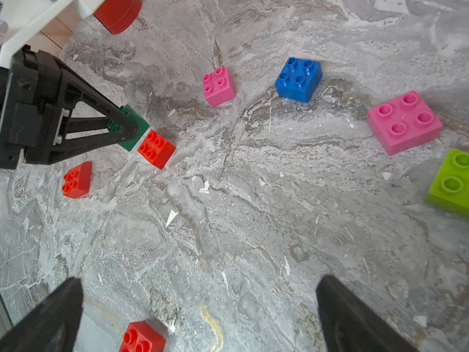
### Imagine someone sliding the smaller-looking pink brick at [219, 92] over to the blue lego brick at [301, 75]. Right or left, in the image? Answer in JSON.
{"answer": "right"}

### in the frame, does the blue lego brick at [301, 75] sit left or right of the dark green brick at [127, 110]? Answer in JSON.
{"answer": "right"}

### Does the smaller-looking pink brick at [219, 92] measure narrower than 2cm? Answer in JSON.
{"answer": false}

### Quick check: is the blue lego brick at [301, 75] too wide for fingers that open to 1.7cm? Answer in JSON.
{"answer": true}

